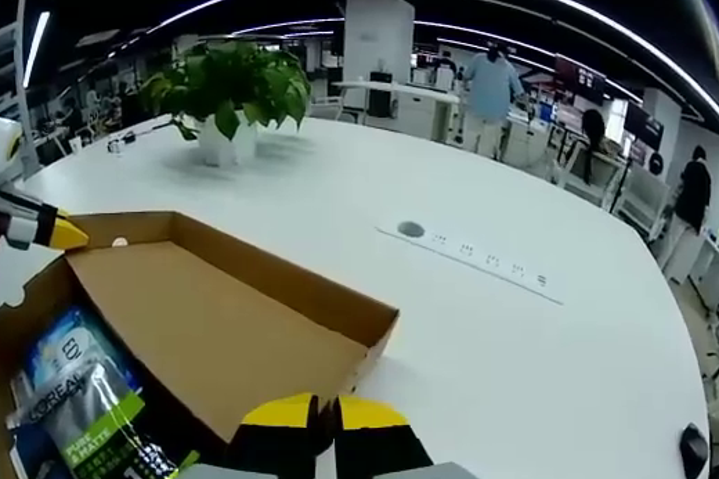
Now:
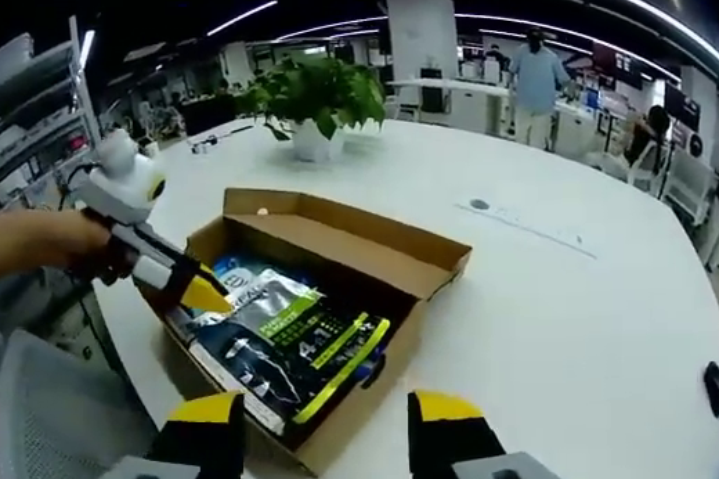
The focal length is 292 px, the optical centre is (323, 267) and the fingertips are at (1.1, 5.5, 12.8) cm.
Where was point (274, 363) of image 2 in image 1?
out of view
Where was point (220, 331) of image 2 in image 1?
[32, 438]
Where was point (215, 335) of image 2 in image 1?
[27, 443]
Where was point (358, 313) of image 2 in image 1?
[187, 451]
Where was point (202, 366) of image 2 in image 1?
out of view
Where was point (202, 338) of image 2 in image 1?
[19, 442]
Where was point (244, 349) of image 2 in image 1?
[50, 476]
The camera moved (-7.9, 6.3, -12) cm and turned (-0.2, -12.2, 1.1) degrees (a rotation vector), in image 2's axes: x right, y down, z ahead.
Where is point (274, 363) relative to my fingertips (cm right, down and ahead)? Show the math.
Match in image 1: out of view, so can't triangulate
Estimated depth ≈ 22.1 cm
Right of the camera ≈ -3.9 cm
Down from the camera ≈ 7.6 cm
Offset = (right, down, depth) - fingertips = (-3.9, 7.6, 22.1) - (1.1, 5.5, 12.8) = (-5.0, 2.1, 9.3) cm
Between the fingers? no
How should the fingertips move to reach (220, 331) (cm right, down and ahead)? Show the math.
Match in image 1: (32, 438)
Lens distortion: too large to triangulate
Estimated depth ≈ 25.6 cm
Right of the camera ≈ -9.7 cm
Down from the camera ≈ 6.0 cm
Offset = (right, down, depth) - fingertips = (-9.7, 6.0, 25.6) - (1.1, 5.5, 12.8) = (-10.8, 0.5, 12.8) cm
Between the fingers? no
